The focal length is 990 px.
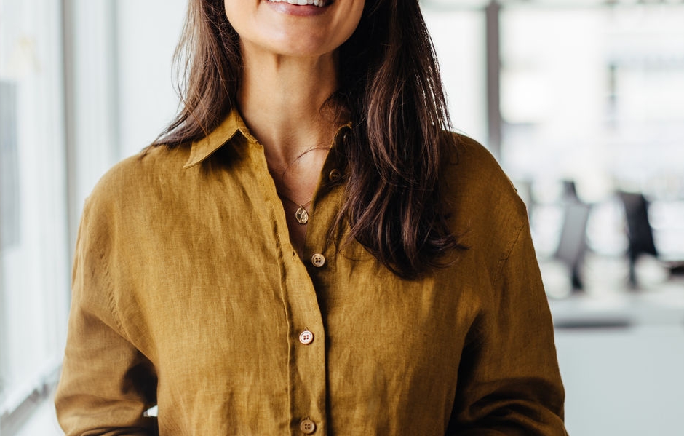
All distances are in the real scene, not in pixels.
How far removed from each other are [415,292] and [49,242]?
1.98m

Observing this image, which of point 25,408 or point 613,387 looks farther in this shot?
point 613,387

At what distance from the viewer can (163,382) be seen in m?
1.18

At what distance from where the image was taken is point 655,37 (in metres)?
8.96

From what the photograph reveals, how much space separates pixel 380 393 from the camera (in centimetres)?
115

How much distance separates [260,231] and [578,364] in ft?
12.6

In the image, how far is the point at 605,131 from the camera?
888cm

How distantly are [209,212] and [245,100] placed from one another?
0.53 ft

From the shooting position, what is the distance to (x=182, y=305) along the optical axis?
3.77 feet

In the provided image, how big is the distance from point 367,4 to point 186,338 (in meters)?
0.48

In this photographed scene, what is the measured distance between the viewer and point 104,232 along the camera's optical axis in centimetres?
119

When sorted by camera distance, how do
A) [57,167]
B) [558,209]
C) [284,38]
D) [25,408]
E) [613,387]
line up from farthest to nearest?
[558,209] → [613,387] → [57,167] → [25,408] → [284,38]

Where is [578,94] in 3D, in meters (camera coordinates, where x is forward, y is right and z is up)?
(8.93, 2.11, 1.10)

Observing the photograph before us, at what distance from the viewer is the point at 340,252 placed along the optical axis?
118 centimetres

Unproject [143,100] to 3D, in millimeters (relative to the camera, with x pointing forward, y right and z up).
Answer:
(3796, -769, 454)

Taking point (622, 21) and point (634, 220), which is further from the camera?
point (622, 21)

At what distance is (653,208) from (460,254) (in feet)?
26.2

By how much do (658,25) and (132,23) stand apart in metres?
6.48

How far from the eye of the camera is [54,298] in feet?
9.55

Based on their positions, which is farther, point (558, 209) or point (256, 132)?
point (558, 209)

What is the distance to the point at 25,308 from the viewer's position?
2641mm

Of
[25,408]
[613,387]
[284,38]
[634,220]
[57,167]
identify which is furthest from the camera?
[634,220]

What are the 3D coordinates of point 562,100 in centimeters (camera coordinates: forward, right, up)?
(896, 198, 106)
